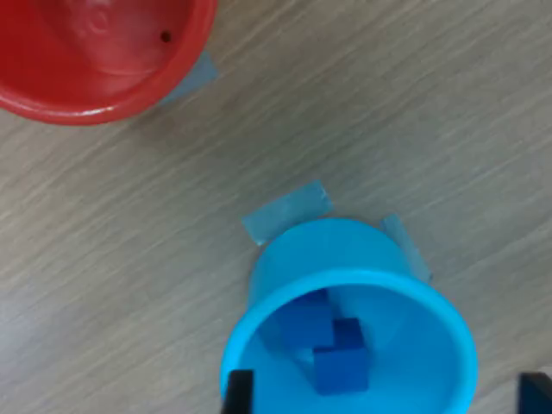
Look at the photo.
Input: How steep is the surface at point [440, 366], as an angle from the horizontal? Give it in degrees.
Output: 85
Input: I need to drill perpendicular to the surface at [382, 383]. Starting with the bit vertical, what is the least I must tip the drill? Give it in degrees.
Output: 88
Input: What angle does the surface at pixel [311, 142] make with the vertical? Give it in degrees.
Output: 90
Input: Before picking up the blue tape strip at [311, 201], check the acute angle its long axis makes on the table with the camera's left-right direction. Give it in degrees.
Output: 27
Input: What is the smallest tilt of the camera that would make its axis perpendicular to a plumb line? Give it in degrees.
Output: 69
